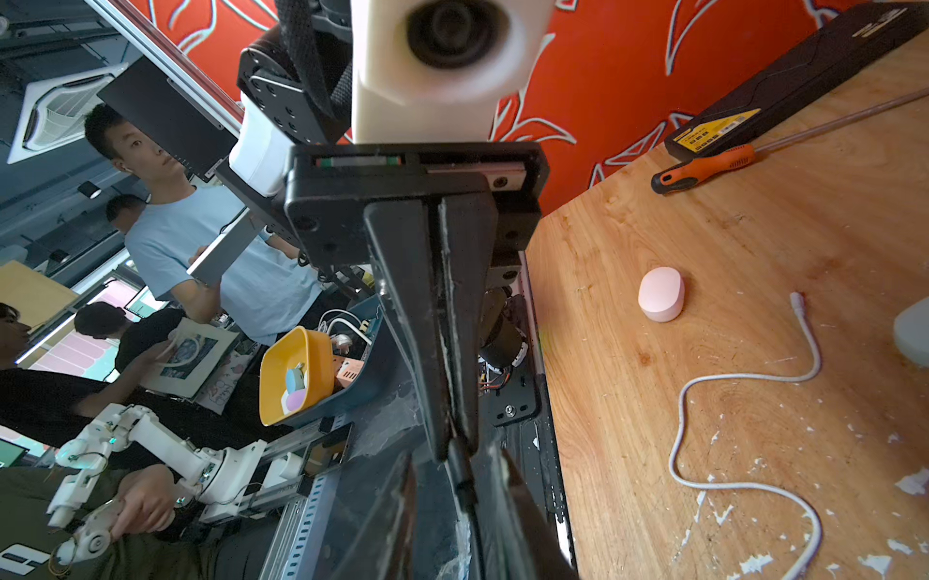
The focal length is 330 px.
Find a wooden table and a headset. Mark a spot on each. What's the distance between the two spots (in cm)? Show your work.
Wooden table: pixel (755, 240), depth ≈ 35.1 cm
Headset: pixel (661, 294), depth ≈ 35.7 cm
Offset in the image plane ≈ 11.1 cm
Depth offset = 35.7 - 35.1 = 0.6 cm
Straight-line distance = √(offset in the image plane² + depth offset²) = √(11.1² + 0.6²) = 11.1 cm
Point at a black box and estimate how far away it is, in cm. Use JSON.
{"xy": [814, 61], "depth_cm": 40.6}
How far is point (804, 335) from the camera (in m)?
0.277
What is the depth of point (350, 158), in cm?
12.0
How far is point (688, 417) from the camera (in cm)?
29.6
